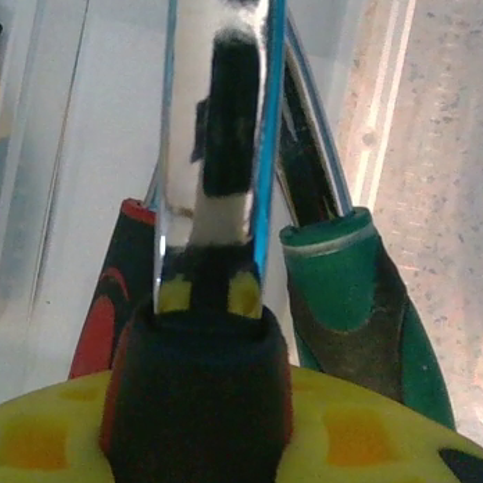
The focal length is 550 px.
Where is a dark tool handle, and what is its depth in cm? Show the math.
Location: (362, 336)
Endpoints: (299, 356), (415, 309)
Size in pixels = √((415 - 299)² + (356 - 309)²) = 125 px
True size ≈ 2.2 cm
Depth = focal length · true size / size in pixels = 550 · 2.2 / 125 = 9.7 cm
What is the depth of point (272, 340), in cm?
6.2
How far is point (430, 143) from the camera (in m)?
0.18
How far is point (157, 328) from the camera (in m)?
0.06
